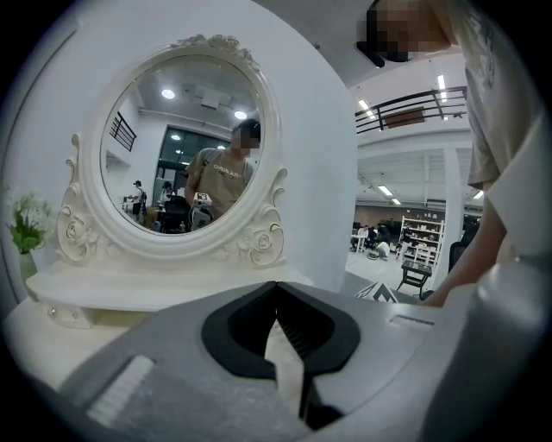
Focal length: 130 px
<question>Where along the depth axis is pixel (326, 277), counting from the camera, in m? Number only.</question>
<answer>0.652</answer>
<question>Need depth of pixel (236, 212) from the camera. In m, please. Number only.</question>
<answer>0.327</answer>
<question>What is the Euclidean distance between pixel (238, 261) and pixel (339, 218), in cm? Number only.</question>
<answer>55.7</answer>
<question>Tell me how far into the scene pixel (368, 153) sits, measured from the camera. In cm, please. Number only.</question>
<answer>232.3</answer>
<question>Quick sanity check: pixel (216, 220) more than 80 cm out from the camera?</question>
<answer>no</answer>
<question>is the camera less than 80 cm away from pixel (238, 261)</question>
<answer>yes</answer>
